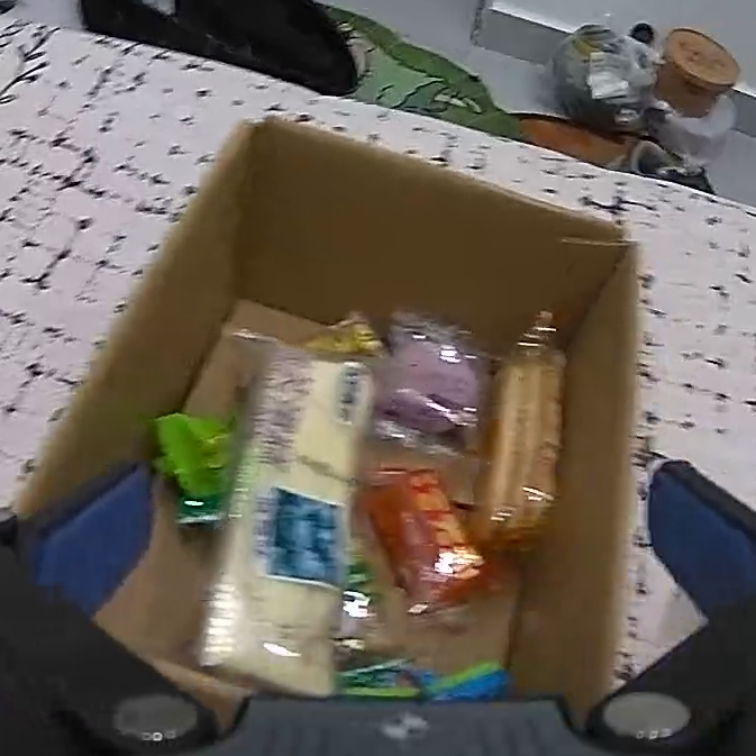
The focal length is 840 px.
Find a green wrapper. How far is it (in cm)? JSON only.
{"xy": [193, 455], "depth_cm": 28.3}
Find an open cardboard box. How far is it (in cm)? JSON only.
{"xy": [592, 421], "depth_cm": 27.7}
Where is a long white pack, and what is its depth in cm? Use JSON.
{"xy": [300, 490], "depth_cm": 24.6}
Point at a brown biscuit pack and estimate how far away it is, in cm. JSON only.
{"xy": [524, 434], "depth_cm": 29.8}
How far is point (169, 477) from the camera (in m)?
0.290
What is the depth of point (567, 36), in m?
1.286
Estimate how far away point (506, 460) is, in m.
0.292
